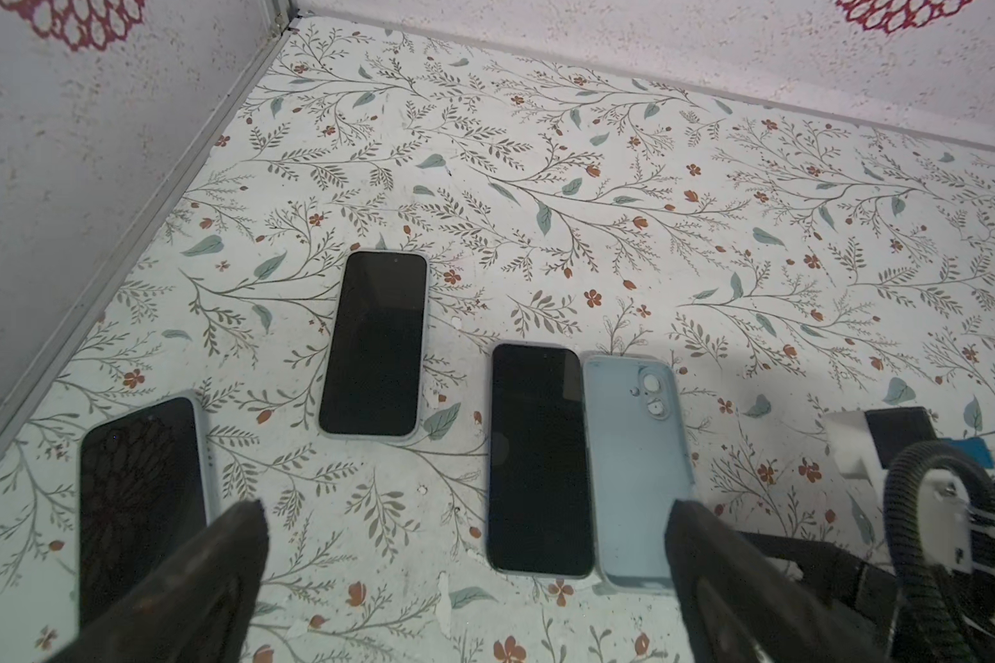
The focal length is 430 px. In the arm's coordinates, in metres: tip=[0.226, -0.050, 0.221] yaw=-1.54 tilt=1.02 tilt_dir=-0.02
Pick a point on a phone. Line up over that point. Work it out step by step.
Phone: at (539, 457)
Going straight down, the gripper lands at: (432, 553)
Error right in the picture ≈ 0.075 m
Error up in the picture ≈ 0.055 m
Picture right, in the arm's axes = (cos(yaw), sin(yaw)) = (cos(-1.54), sin(-1.54)) = (0.031, -1.000)
Picture up, in the arm's axes = (-sin(yaw), cos(yaw)) = (1.000, 0.031)
Move = error right × picture right + error up × picture up = 0.075 × (0.031, -1.000) + 0.055 × (1.000, 0.031) = (0.057, -0.073) m
Goal = tip + move = (0.226, -0.050) + (0.057, -0.073) = (0.283, -0.123) m
Distance to move = √(0.057² + (-0.073)²) = 0.093 m
Already lined up (within 0.02 m)? 0.093 ≥ 0.02, so no
